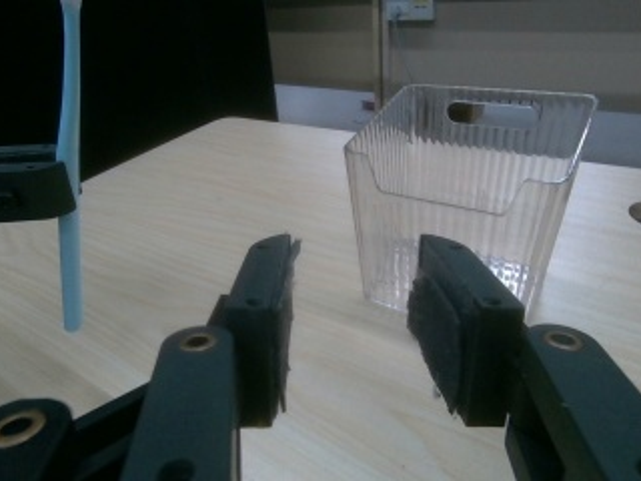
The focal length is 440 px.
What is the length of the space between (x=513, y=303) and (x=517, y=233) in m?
0.142

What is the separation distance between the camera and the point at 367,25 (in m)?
1.657

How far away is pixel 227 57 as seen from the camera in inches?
56.24

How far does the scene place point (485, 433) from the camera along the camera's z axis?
8.07 inches

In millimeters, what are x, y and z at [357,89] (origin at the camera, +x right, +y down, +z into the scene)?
(156, -636, 1829)

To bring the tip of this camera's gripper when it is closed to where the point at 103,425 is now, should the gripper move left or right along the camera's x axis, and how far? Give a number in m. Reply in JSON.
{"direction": "left", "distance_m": 0.038}

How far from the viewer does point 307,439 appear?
0.693 ft

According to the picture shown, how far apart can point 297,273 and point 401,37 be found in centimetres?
154.1

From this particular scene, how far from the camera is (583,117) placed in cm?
23.5

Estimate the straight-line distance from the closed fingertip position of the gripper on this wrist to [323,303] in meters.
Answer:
0.182

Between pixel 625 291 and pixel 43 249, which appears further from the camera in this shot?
pixel 43 249

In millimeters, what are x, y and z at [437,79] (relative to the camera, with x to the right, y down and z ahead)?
(434, -596, 1609)

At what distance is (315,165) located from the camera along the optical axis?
47.2cm

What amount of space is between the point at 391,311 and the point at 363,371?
1.99 inches

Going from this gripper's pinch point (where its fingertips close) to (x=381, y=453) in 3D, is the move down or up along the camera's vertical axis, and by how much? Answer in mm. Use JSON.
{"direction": "down", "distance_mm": 93}

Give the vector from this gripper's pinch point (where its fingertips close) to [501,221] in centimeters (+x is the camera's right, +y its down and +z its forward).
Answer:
(7.6, -1.5, 8.9)

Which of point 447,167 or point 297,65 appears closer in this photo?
point 447,167

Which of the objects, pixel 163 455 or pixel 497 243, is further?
pixel 497 243

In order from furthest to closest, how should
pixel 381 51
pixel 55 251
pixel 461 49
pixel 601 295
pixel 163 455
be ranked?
pixel 381 51 > pixel 461 49 > pixel 55 251 > pixel 601 295 > pixel 163 455

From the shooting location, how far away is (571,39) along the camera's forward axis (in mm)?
1301

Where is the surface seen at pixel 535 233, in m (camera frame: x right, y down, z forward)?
(0.097, -0.003, 0.197)

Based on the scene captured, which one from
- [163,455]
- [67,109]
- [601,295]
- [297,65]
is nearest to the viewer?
[163,455]

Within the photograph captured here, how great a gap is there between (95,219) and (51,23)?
0.962 m

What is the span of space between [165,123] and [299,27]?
74.8 cm

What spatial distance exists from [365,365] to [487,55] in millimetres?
1501

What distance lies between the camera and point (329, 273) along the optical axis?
0.317m

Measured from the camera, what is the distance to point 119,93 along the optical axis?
4.283 feet
